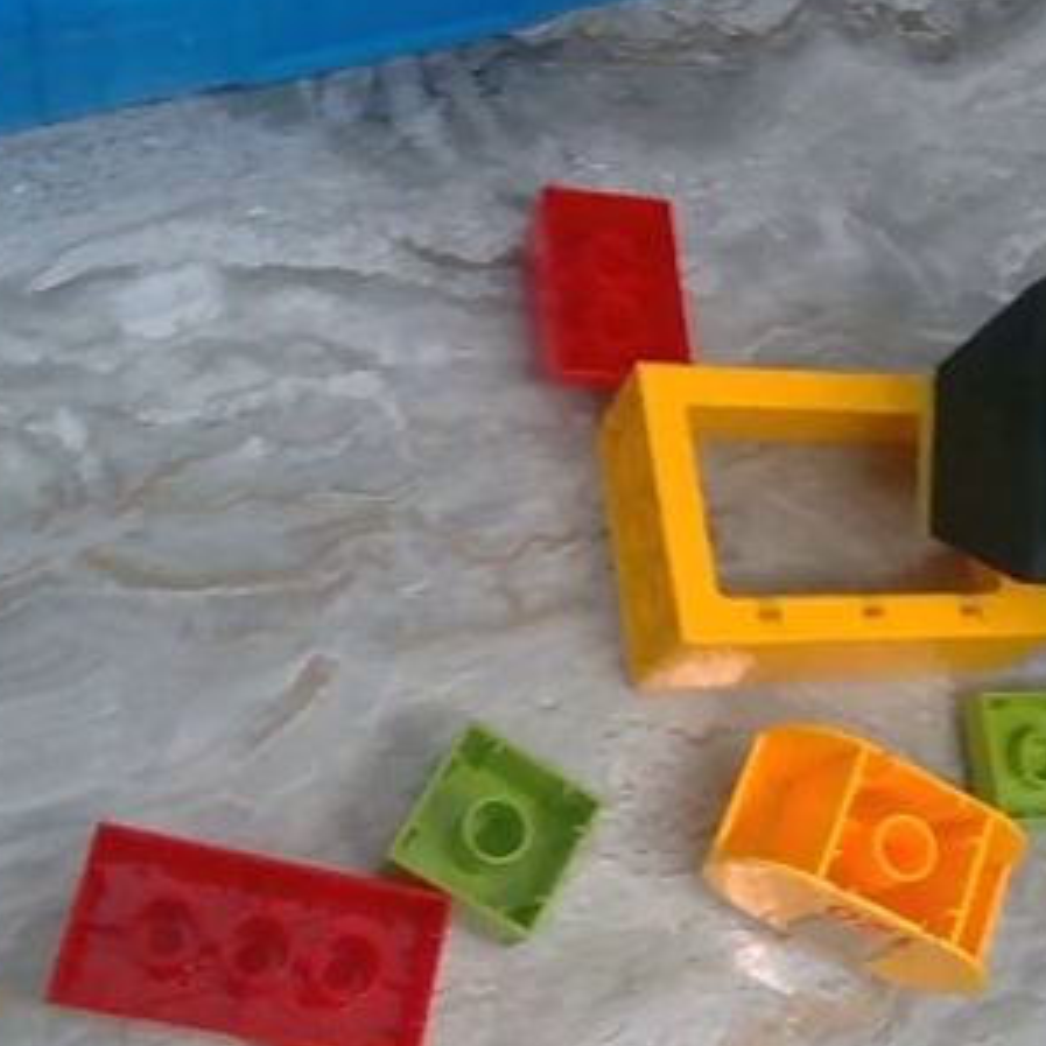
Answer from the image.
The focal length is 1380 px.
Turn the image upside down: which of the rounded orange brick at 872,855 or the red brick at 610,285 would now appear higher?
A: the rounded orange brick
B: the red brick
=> A
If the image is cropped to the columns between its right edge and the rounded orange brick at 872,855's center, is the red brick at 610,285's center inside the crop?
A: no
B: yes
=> A
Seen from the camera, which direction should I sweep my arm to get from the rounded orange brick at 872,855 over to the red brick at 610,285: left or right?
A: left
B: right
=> A
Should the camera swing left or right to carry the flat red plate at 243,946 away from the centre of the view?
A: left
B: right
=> B
